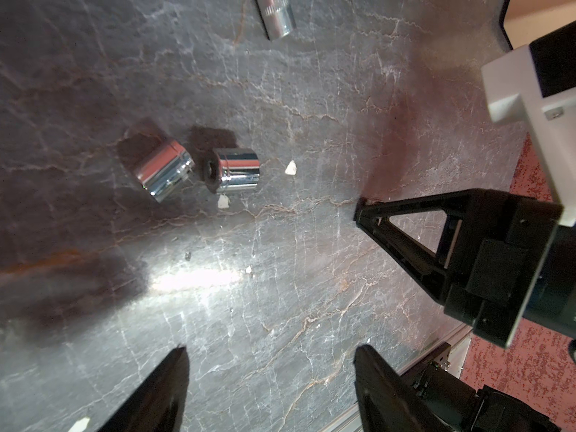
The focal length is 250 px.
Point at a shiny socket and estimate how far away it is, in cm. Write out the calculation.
Position in the image: (231, 170)
Opposite edges: (204, 171), (259, 171)
Size in the image = 259 − 204 = 55 px
Physical size ≈ 2.6 cm
Depth = focal length × physical size / size in the image = 250 × 2.6 / 55 = 11.8 cm
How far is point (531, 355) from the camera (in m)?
0.54
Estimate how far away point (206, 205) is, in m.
0.12
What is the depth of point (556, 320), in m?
0.12
